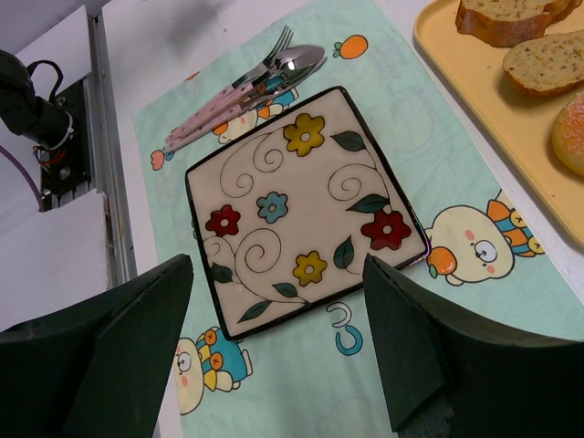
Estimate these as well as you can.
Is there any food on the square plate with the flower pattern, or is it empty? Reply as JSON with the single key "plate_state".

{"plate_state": "empty"}

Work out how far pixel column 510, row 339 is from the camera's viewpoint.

67 mm

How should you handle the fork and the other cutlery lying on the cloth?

Grip the cutlery gently by the pink handles, keeping clear of the ends that touch food.

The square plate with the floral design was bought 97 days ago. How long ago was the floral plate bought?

The floral plate was bought 97 days ago.

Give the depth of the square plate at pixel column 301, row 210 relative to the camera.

366 mm

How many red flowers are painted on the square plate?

Two red flowers.

